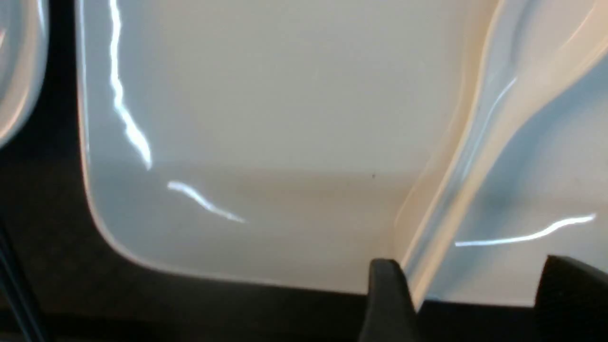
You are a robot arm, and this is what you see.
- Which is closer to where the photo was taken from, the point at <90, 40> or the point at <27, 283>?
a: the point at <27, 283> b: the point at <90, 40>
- b: the point at <90, 40>
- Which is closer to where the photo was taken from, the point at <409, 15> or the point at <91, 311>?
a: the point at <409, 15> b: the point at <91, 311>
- a: the point at <409, 15>
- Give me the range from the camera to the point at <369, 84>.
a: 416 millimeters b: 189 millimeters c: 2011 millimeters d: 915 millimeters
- b: 189 millimeters
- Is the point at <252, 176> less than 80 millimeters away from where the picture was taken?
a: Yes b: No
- b: No
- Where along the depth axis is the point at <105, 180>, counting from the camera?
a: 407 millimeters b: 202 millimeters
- b: 202 millimeters
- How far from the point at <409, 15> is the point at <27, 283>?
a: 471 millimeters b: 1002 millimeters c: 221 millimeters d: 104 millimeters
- c: 221 millimeters
